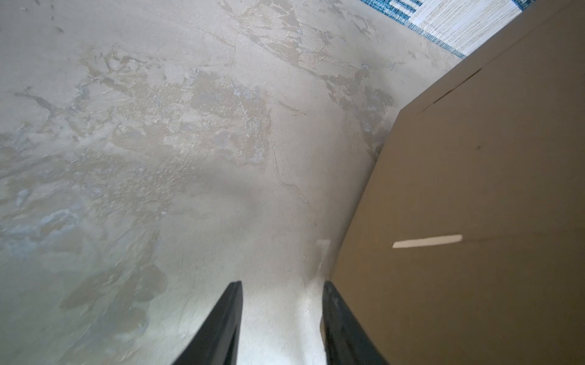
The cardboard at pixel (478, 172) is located 12 centimeters from the end effector's fingertips.
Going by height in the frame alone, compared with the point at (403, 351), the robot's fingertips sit higher.
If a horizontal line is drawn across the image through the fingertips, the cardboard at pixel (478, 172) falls above it.
